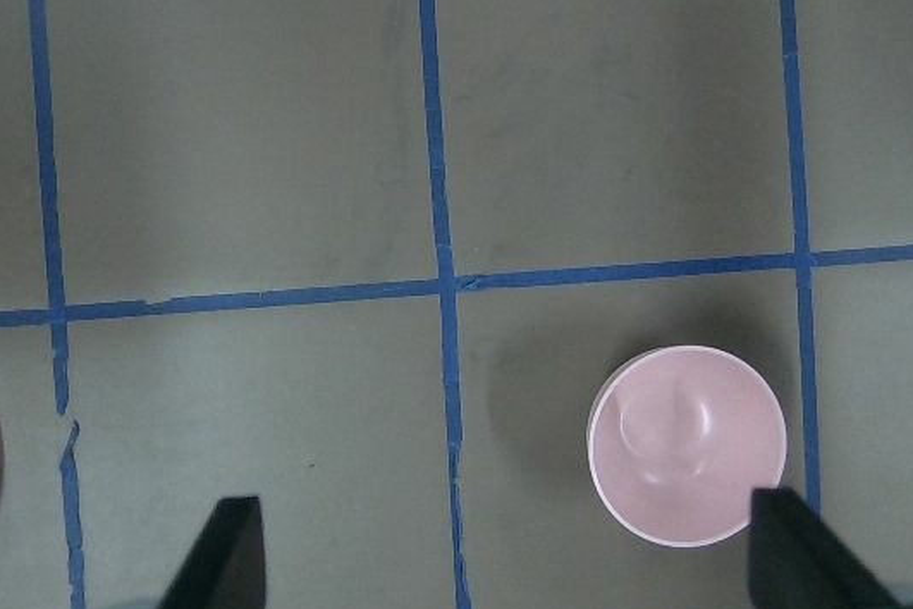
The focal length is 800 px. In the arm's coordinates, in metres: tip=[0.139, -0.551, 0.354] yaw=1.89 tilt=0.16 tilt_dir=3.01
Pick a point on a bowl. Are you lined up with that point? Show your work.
Bowl: at (685, 425)
Where the gripper would land: (428, 337)
Offset right in the image: about 0.166 m
Offset up in the image: about -0.062 m
Image right, in the arm's axes = (cos(yaw), sin(yaw)) = (cos(1.89), sin(1.89)) = (-0.314, 0.949)
Image up, in the arm's axes = (-sin(yaw), cos(yaw)) = (-0.949, -0.314)
Move = offset right * image right + offset up * image up = 0.166 * (-0.314, 0.949) + (-0.062) * (-0.949, -0.314) = (0.007, 0.177) m
Target = tip + move = (0.139, -0.551) + (0.007, 0.177) = (0.146, -0.374) m
Distance to move = sqrt(0.007^2 + 0.177^2) = 0.177 m
Lined up (within 0.02 m)? 0.177 >= 0.02, so no
